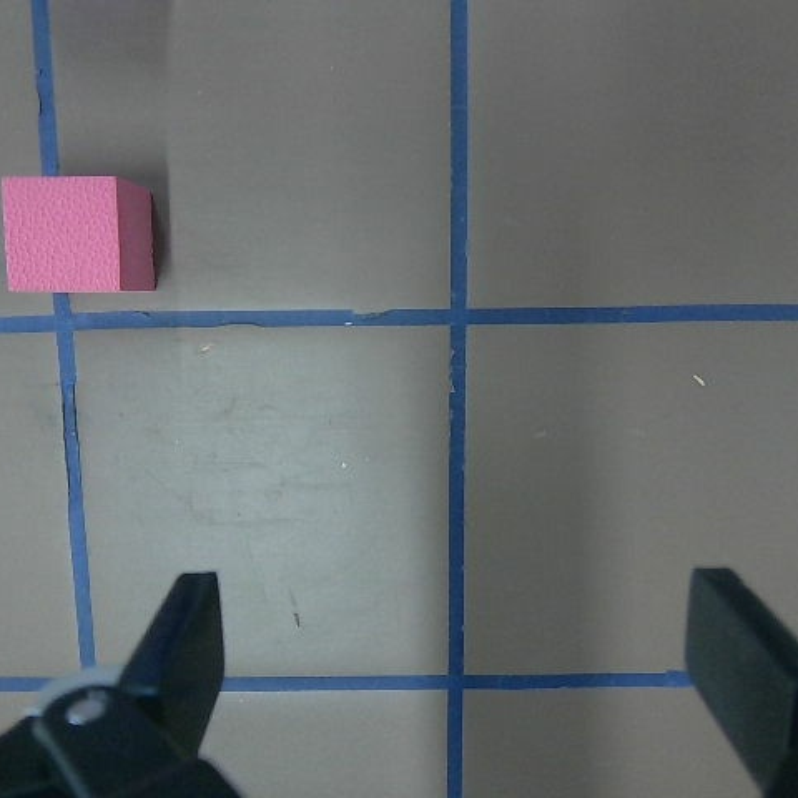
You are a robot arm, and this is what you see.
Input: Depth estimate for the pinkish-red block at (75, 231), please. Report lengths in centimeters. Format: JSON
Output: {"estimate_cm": 40.7}
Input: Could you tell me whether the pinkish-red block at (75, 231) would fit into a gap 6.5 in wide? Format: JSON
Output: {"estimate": true}
